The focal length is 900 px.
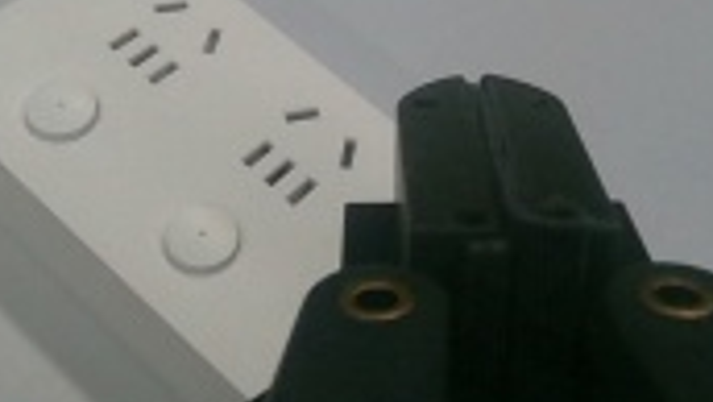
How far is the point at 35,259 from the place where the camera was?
0.20 m

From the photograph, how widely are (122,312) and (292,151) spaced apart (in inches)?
1.86

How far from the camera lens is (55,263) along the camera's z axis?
7.70 inches

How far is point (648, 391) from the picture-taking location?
0.06m

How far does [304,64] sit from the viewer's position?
0.671ft

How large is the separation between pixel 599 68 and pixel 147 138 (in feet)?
0.46

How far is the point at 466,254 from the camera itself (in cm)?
7.5

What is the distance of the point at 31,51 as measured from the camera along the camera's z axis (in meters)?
0.19

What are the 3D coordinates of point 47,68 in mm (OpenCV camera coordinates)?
(-66, -29, 192)

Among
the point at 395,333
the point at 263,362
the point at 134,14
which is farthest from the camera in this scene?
the point at 134,14

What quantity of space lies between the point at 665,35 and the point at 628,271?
220mm

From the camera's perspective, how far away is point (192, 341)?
0.17 meters

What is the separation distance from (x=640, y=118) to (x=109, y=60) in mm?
148

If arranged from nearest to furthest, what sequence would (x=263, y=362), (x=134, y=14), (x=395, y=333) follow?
(x=395, y=333)
(x=263, y=362)
(x=134, y=14)

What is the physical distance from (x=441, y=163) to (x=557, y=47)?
190mm

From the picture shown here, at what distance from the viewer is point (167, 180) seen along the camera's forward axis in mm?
184

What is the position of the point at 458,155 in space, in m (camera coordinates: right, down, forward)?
(0.010, -0.005, 0.087)

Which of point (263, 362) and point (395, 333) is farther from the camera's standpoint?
point (263, 362)

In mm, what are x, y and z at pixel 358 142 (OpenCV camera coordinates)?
(1, -13, 196)

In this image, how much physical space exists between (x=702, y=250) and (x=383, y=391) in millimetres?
196

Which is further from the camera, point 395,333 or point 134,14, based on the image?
point 134,14

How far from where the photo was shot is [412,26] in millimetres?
258
